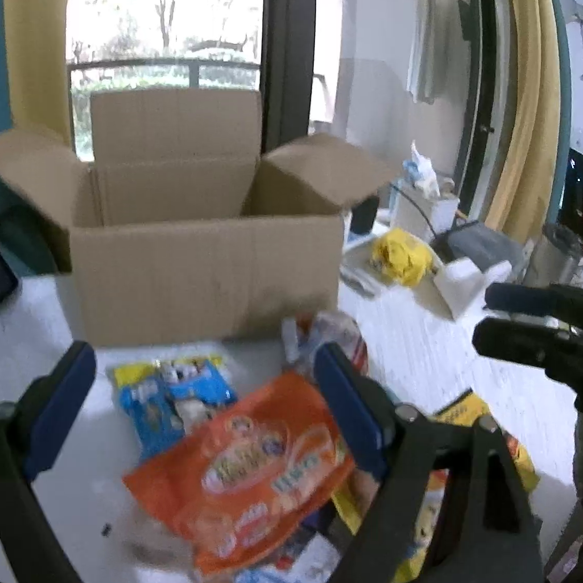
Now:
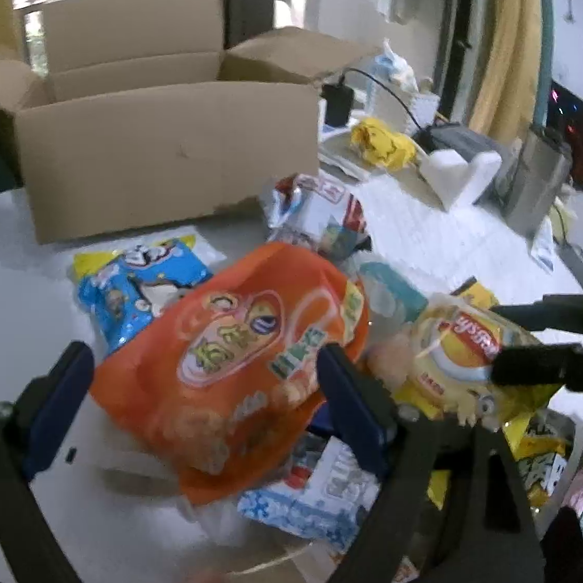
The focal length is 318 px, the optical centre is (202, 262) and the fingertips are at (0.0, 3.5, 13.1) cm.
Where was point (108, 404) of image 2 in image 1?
[143, 499]
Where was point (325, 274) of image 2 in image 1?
[326, 412]
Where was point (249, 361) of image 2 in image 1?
[257, 477]
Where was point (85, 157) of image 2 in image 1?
[132, 282]
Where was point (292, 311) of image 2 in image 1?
[296, 439]
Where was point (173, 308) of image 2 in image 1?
[201, 427]
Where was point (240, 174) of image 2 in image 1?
[266, 303]
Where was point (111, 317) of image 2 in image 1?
[148, 428]
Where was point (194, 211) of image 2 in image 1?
[223, 332]
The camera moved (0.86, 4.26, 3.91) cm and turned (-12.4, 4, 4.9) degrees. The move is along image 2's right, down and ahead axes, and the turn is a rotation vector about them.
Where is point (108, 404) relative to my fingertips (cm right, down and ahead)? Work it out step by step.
In image 1: (143, 499)
Lens distortion: noticeable, but triangulation still works here
Without the rotation = (143, 499) rotated by (12.4, -4, -4.9) degrees = (144, 412)
Parallax in x = 144 - 108 = 36 px
Pixels from centre = 144 - 202 = -58 px
Depth = (focal length * move right - pixels from centre * move ahead) / parallax = (318 * 0.86 - (-58) * 3.91) / 36 = (273.48 - (-226.78)) / 36 = 500.26 / 36 = 13.9 cm
Right of the camera ≈ -4.5 cm
Down from the camera ≈ 6.9 cm
Offset = (right, down, depth) - fingertips = (-4.5, 6.9, 13.9) - (0.0, 3.5, 13.1) = (-4.5, 3.4, 0.8) cm
Is that point where the fingertips would close? no
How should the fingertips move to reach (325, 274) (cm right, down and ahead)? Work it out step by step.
In image 1: (326, 412)
Lens distortion: too large to triangulate
Depth ≈ 15.8 cm
Right of the camera ≈ 6.5 cm
Down from the camera ≈ 0.6 cm
Offset = (right, down, depth) - fingertips = (6.5, 0.6, 15.8) - (0.0, 3.5, 13.1) = (6.5, -2.9, 2.7) cm
Is that point where the fingertips would close? no
